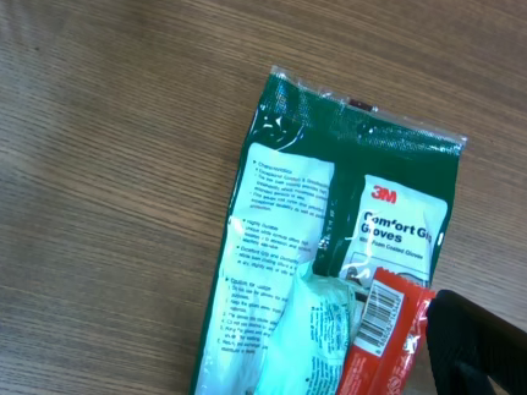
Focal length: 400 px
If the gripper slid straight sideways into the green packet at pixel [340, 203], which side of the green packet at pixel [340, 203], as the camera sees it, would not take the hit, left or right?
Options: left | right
right
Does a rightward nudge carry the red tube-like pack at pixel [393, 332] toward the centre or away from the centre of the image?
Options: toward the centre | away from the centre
away from the centre
